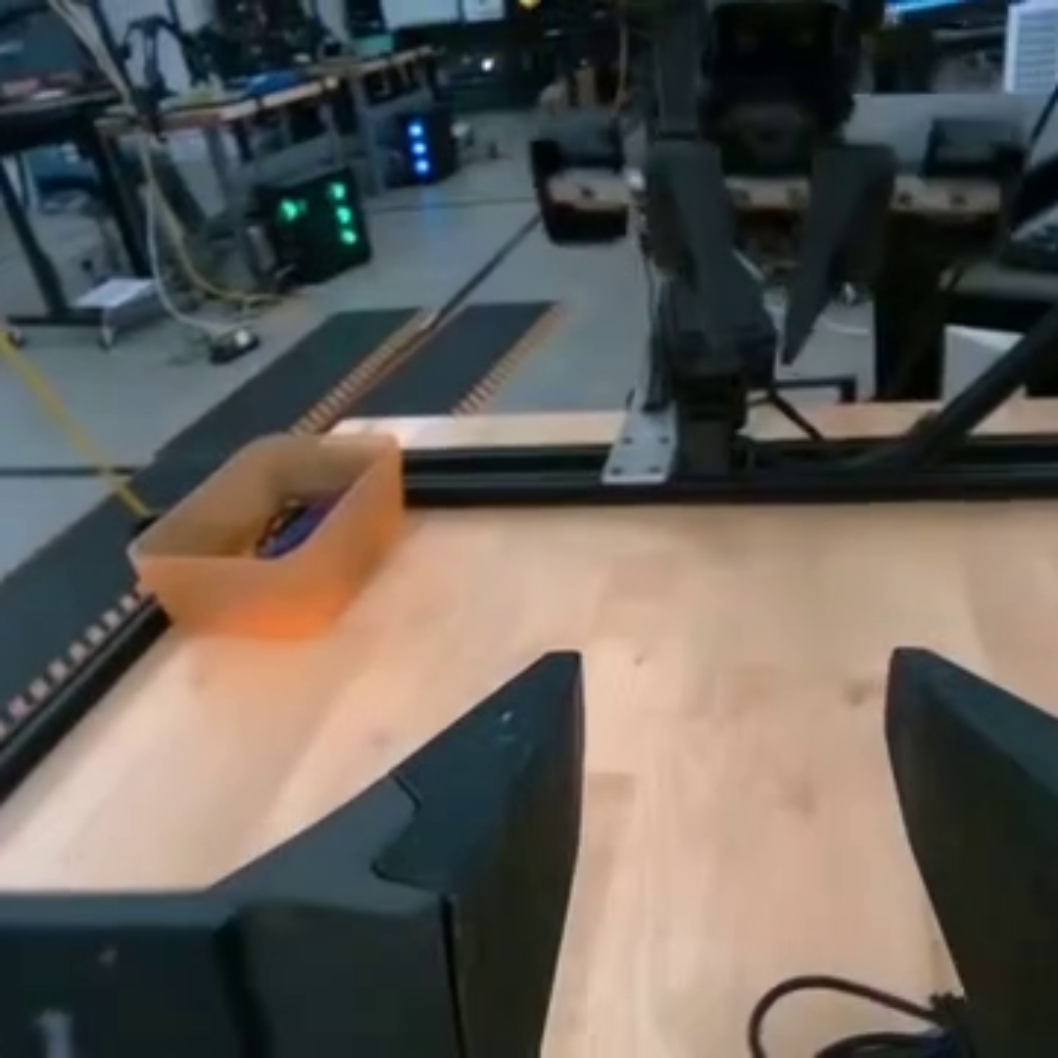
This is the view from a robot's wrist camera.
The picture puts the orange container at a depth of 24.1 inches.
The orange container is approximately 7.9 inches in width.
